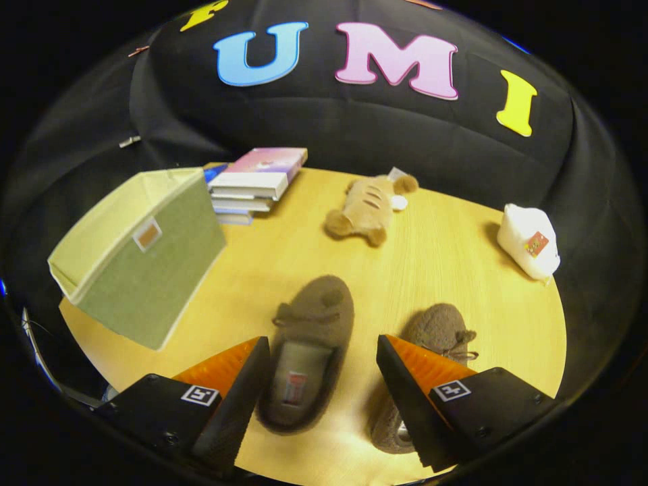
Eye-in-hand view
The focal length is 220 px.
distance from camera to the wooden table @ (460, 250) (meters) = 0.392
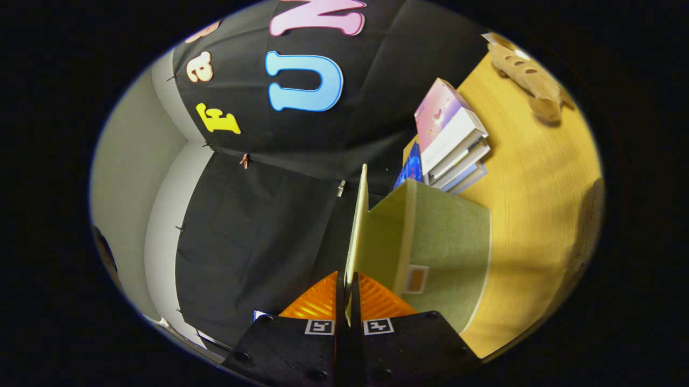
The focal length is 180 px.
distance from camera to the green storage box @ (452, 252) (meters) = 0.184
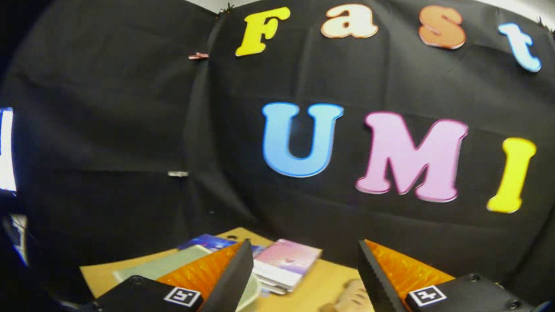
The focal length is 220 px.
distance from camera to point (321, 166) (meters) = 0.782
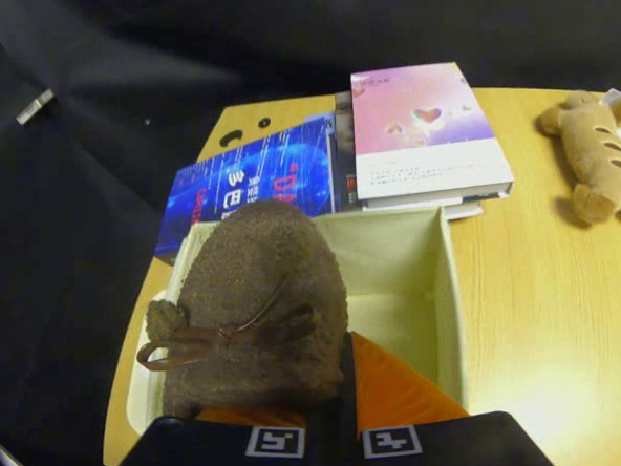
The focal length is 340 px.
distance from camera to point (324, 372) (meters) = 0.108
